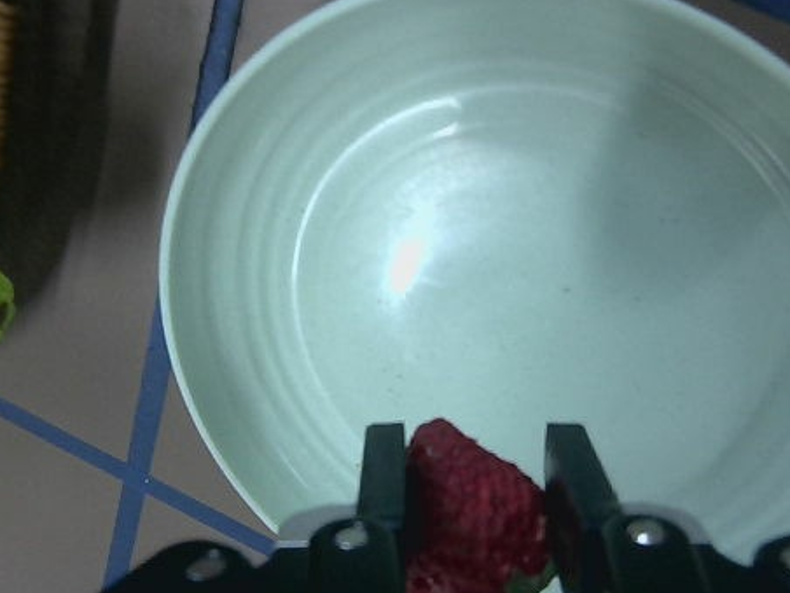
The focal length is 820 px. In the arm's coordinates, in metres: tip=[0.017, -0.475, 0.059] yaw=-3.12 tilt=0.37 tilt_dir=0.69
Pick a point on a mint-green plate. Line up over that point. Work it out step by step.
Mint-green plate: at (504, 200)
Going straight down, the gripper lands at: (478, 471)
Gap right in the picture ≈ -0.011 m (as if seen from straight overhead; perspective puts the point's pixel right of the landing spot)
Gap up in the picture ≈ 0.031 m
Picture right, in the arm's axes = (cos(yaw), sin(yaw)) = (cos(-3.12), sin(-3.12)) = (-1.000, -0.022)
Picture up, in the arm's axes = (-sin(yaw), cos(yaw)) = (0.022, -1.000)
Move = gap right · picture right + gap up · picture up = -0.011 · (-1.000, -0.022) + 0.031 · (0.022, -1.000) = (0.012, -0.031) m
Target = tip + move = (0.017, -0.475) + (0.012, -0.031) = (0.029, -0.506) m
Length of the move = √(0.012² + (-0.031)²) = 0.033 m
Lined up already (within 0.02 m)? 0.033 ≥ 0.02, so no
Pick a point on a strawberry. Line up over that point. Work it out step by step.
Strawberry: at (478, 555)
Going straight down, the gripper lands at: (478, 471)
Gap right in the picture ≈ 0.006 m
Gap up in the picture ≈ 0.004 m
Picture right, in the arm's axes = (cos(yaw), sin(yaw)) = (cos(-3.12), sin(-3.12)) = (-1.000, -0.022)
Picture up, in the arm's axes = (-sin(yaw), cos(yaw)) = (0.022, -1.000)
Move = gap right · picture right + gap up · picture up = 0.006 · (-1.000, -0.022) + 0.004 · (0.022, -1.000) = (-0.006, -0.004) m
Target = tip + move = (0.017, -0.475) + (-0.006, -0.004) = (0.011, -0.479) m
Length of the move = √((-0.006)² + (-0.004)²) = 0.007 m
Lined up already (within 0.02 m)? 0.007 < 0.02, so yes
